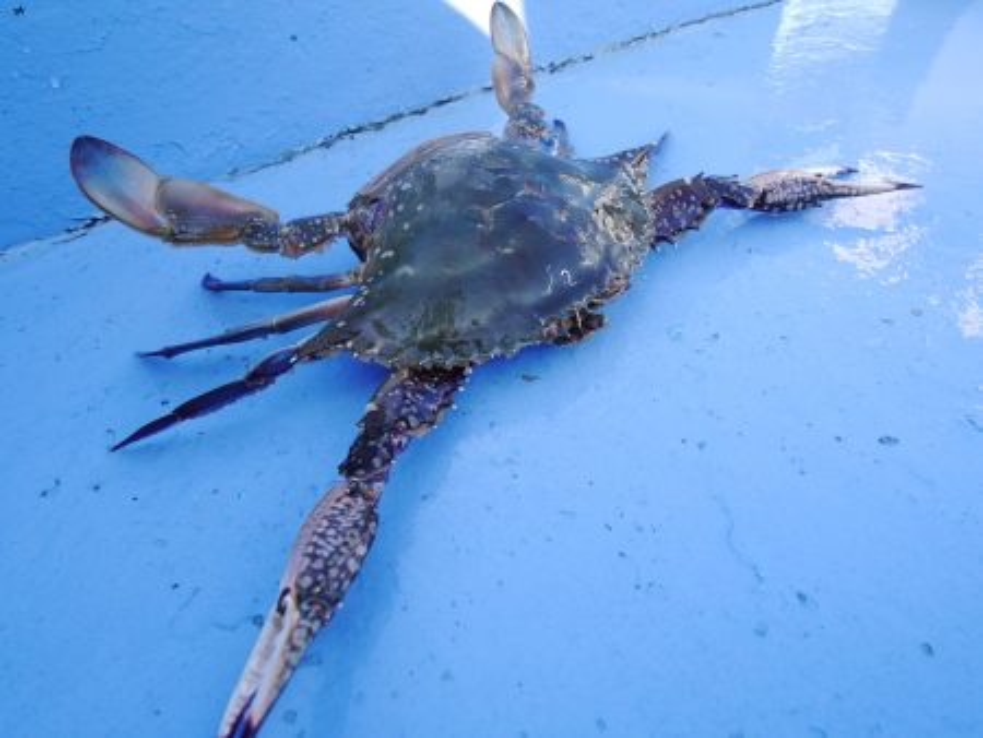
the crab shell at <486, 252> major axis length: 14.0 centimeters.
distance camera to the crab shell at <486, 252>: 33.8 centimeters.
